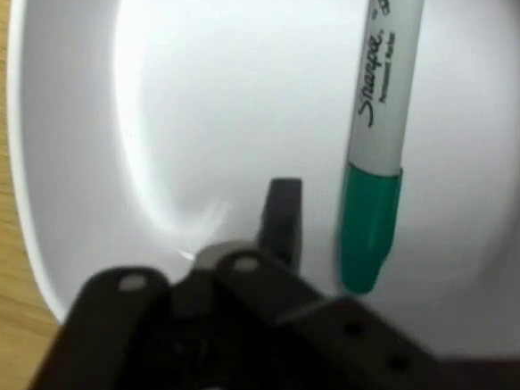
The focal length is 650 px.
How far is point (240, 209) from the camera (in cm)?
26.4
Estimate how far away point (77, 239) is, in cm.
22.5
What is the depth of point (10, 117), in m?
0.19
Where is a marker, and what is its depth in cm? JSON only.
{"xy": [374, 176], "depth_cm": 24.8}
